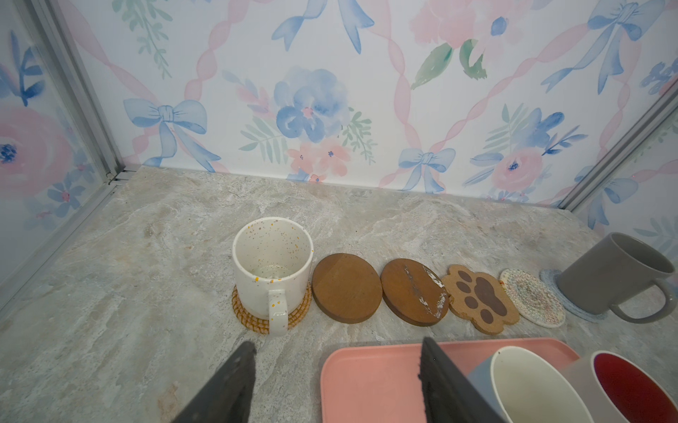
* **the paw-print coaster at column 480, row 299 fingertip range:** 390mm
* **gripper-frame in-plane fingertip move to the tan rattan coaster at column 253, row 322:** Left by 102mm and down by 159mm
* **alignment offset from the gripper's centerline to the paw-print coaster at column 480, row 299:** Right by 241mm and down by 204mm
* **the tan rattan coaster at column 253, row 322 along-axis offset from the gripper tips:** 147mm
